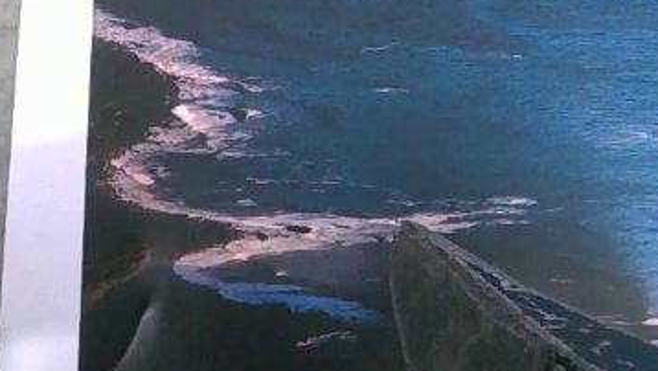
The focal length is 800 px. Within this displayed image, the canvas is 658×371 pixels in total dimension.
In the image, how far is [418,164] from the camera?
0.625 ft

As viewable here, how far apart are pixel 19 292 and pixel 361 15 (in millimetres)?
105

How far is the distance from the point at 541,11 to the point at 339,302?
9.4 cm

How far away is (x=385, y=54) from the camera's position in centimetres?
19.7

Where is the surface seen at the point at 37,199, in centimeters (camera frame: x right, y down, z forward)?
(-6.3, 0.3, 16.6)

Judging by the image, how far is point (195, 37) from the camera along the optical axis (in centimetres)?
18.6

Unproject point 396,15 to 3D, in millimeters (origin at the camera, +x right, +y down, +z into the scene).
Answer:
(16, -43, 201)

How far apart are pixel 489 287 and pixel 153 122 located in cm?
9.4

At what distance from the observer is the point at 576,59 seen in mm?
209

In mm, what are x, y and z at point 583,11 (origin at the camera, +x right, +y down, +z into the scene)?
(64, -45, 214)

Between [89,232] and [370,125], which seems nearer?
[89,232]

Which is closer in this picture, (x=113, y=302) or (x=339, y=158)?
(x=113, y=302)

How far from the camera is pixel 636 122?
0.208 metres

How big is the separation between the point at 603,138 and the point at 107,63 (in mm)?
121

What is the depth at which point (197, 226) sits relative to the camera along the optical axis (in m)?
0.173

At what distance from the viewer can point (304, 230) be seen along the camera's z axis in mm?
179

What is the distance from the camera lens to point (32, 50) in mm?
175

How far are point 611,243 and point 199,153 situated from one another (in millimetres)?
97

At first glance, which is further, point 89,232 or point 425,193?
point 425,193

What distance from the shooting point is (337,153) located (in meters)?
0.186

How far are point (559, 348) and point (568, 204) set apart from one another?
0.109 m
